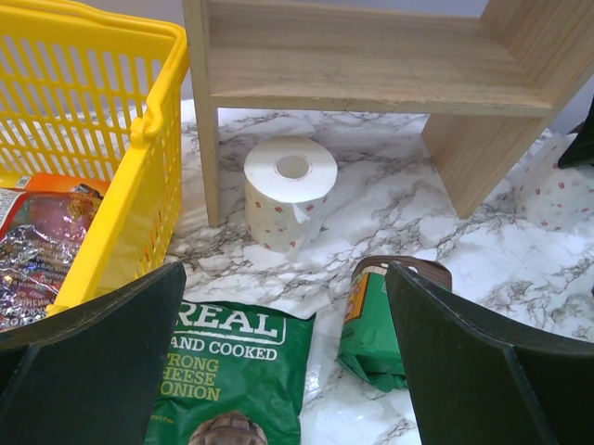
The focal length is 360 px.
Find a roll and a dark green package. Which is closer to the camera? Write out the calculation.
Roll: pixel (291, 171), depth: about 44.3 cm
Dark green package: pixel (236, 363), depth: about 36.8 cm
Comparison: 36.8 < 44.3
Answer: dark green package
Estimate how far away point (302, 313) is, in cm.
45.2
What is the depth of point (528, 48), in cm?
42.7
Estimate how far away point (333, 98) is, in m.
0.356
